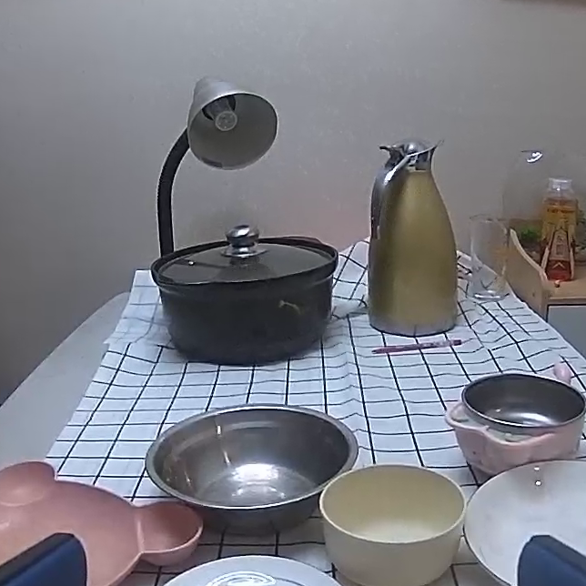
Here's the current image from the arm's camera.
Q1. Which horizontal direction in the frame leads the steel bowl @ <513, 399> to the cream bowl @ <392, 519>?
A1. left

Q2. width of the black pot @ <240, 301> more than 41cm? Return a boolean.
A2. false

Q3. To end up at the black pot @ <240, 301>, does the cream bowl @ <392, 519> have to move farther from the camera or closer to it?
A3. farther

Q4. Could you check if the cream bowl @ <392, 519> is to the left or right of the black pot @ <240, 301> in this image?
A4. right

